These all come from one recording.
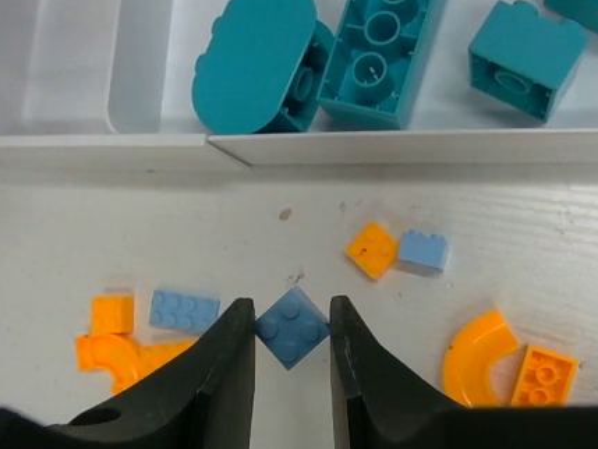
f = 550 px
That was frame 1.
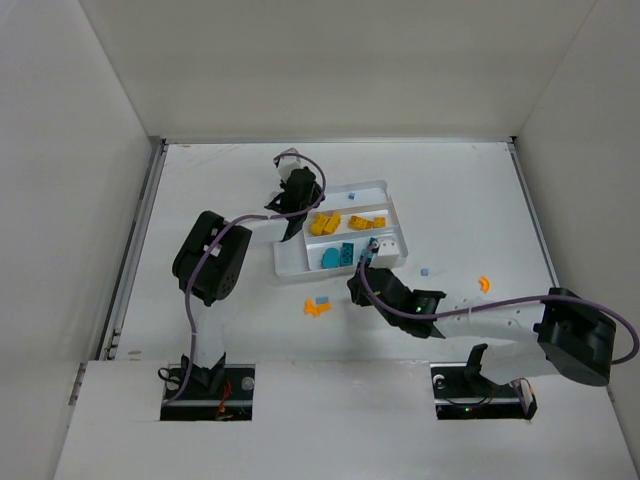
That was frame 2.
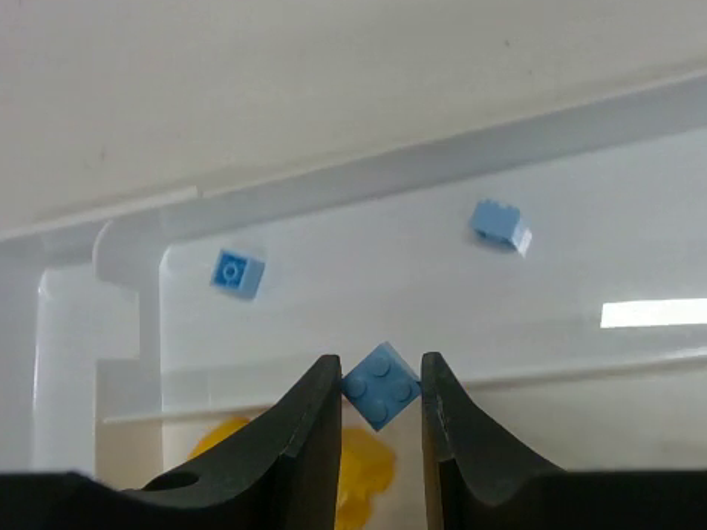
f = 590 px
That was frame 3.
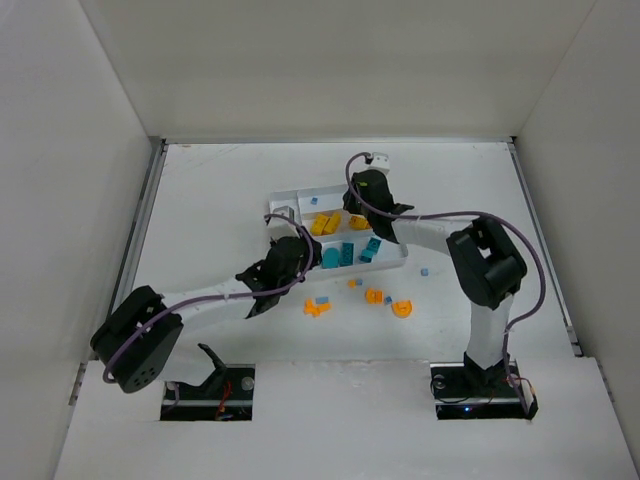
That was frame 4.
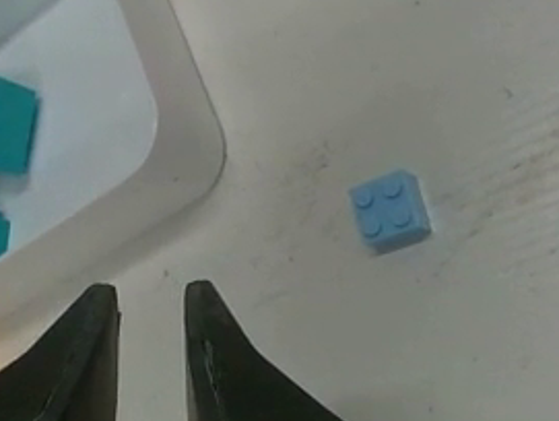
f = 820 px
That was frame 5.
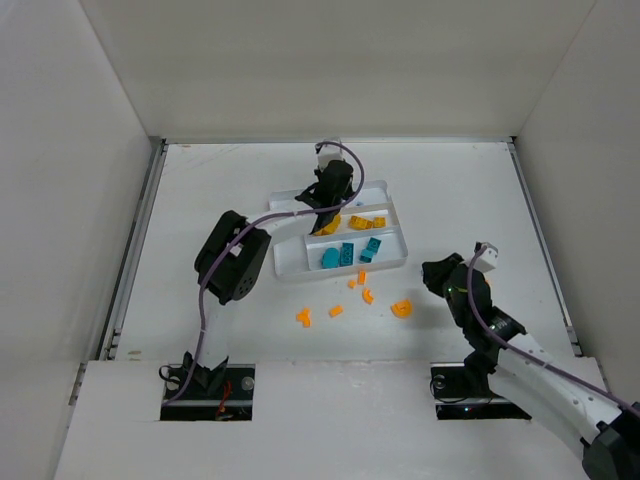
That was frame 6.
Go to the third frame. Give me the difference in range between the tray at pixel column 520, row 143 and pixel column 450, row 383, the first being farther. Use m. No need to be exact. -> 0.08
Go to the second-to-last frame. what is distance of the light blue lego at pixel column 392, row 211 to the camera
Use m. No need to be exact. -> 0.21
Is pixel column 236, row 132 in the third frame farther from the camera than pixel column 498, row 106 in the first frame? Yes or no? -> Yes.
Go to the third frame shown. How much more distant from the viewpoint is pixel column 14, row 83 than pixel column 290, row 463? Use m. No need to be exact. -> 0.27
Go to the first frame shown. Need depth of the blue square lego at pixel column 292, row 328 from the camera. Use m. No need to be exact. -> 0.15
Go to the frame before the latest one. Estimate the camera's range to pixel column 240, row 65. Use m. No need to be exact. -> 0.25
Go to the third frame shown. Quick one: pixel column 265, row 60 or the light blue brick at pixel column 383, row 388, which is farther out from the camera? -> pixel column 265, row 60
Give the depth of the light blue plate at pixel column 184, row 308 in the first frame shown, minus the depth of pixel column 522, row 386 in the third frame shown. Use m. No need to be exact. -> 0.04
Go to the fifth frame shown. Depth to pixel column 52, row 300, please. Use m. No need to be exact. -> 0.27
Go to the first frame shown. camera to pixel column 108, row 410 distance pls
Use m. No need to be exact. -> 0.08
